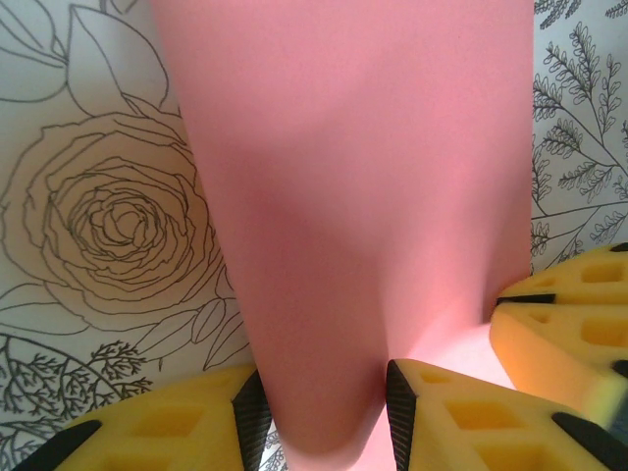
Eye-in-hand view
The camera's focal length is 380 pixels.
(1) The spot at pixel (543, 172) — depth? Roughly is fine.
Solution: 11 cm
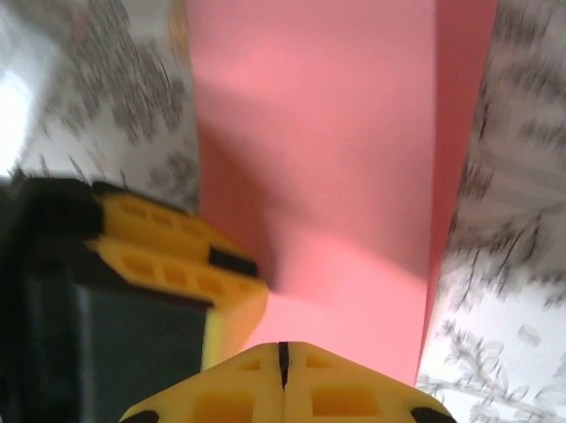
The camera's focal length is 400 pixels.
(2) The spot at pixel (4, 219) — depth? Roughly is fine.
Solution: 11 cm
